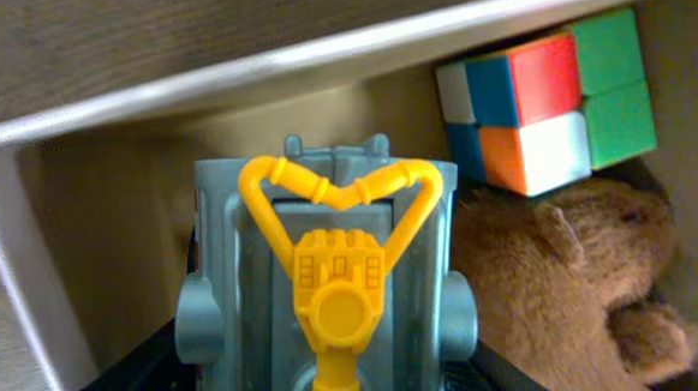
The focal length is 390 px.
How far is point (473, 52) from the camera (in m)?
0.142
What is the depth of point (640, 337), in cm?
12.5
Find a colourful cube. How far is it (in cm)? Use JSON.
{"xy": [610, 67], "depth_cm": 12.6}
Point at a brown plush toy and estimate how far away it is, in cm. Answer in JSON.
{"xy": [560, 256], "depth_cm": 12.5}
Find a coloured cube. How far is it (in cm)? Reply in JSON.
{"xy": [536, 158], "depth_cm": 13.0}
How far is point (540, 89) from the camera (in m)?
0.125
